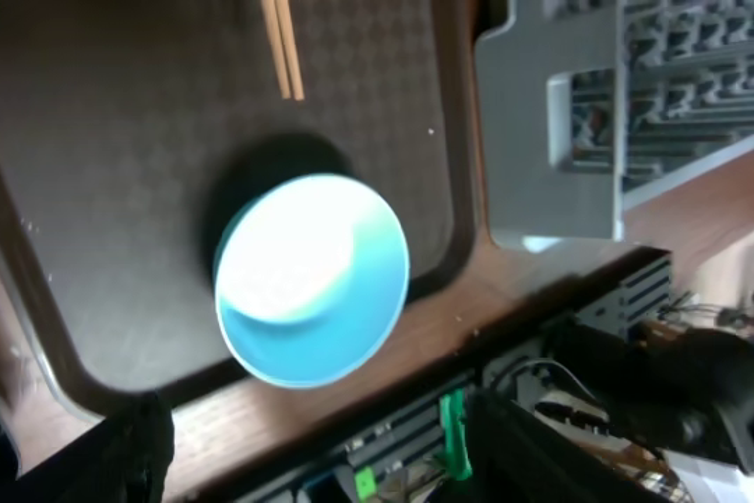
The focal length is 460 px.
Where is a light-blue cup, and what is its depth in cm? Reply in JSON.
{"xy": [313, 267], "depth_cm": 30.0}
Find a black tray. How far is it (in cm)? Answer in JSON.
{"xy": [105, 97], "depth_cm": 22.5}
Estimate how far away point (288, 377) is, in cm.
25.7
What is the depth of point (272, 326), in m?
0.294
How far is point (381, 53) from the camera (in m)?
0.293
